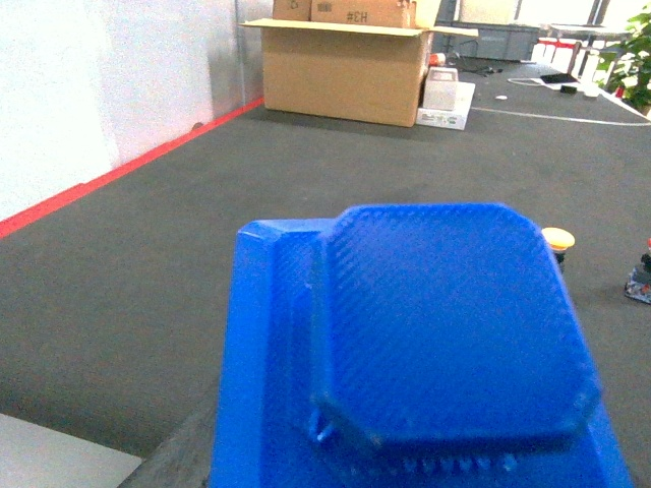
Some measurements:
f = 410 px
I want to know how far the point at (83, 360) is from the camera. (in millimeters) ~419 millimeters
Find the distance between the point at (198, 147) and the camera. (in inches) ~38.5 inches
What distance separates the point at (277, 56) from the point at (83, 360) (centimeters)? ~103.8 centimeters
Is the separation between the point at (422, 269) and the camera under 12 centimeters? Yes
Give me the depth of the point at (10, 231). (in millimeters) ~628 millimeters
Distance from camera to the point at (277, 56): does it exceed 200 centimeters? No
